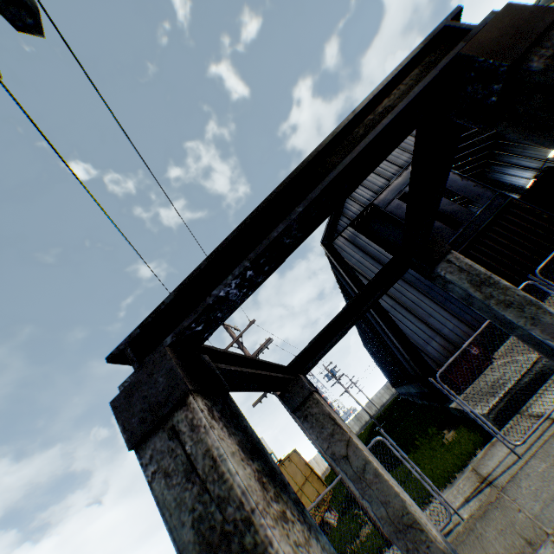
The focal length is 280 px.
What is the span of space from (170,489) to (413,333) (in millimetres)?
16434

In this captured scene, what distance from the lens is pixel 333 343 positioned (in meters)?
3.21

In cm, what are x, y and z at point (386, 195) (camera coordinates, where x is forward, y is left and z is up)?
(1861, -736, 550)

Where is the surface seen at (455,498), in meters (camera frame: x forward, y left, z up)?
(6.97, -4.50, -5.56)

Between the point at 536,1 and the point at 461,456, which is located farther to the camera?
the point at 461,456

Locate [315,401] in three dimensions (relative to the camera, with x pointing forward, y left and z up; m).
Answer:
(2.90, -0.40, -1.30)

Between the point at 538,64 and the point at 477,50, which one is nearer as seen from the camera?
the point at 538,64

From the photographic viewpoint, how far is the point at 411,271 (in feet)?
53.9

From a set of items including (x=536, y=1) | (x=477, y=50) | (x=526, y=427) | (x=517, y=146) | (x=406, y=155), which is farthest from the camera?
(x=517, y=146)

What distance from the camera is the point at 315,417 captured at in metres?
2.84

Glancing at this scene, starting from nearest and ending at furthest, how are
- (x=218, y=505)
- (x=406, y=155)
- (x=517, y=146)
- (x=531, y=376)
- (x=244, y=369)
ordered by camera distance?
(x=218, y=505), (x=244, y=369), (x=531, y=376), (x=406, y=155), (x=517, y=146)

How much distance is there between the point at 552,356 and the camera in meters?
2.51

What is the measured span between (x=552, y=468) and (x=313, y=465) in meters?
52.8

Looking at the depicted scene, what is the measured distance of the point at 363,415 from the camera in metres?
70.4

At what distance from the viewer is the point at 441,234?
16.5m

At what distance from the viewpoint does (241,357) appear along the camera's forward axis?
2.17m

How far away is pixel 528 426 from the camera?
6.22m

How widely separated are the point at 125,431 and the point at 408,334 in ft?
53.8

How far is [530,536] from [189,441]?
632cm

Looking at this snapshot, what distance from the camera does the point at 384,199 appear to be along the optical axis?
60.8ft

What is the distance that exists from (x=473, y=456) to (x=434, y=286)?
9234mm

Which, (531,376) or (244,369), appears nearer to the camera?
(244,369)

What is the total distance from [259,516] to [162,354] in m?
0.67
